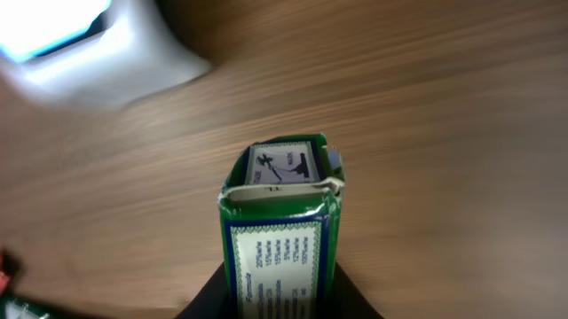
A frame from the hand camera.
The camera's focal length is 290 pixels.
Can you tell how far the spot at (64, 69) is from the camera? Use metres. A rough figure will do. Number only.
0.15
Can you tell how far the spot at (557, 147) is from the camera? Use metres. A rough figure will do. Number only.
0.17
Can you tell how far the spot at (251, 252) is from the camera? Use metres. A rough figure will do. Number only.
0.06
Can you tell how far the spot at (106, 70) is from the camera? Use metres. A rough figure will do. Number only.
0.15
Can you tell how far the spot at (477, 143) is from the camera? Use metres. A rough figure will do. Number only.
0.18
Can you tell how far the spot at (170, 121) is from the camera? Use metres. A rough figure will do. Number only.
0.22
